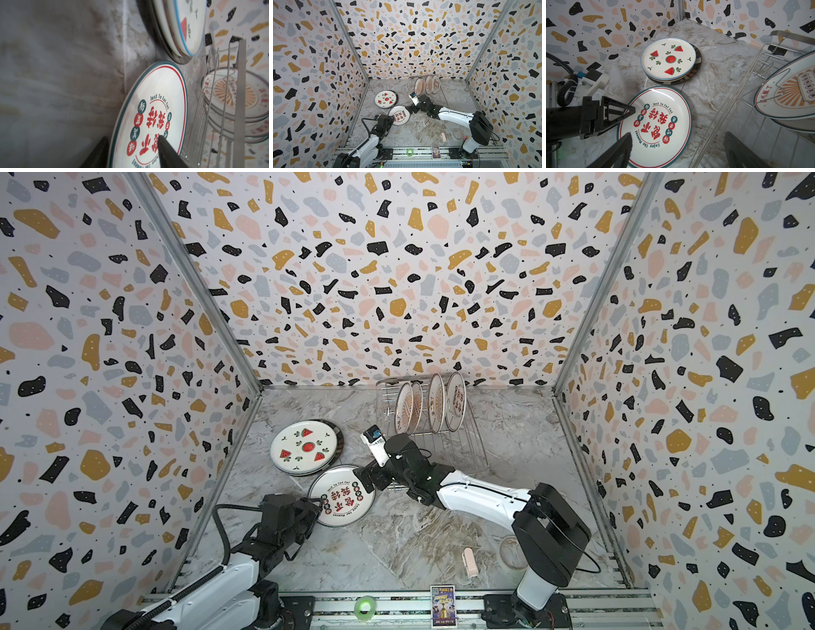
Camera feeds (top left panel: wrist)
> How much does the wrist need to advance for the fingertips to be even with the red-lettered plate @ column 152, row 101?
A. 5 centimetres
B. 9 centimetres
A. 5 centimetres
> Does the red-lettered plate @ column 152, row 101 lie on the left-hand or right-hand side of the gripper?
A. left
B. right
B. right
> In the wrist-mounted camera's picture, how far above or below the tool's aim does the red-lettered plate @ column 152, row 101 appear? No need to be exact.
up by 1 centimetre
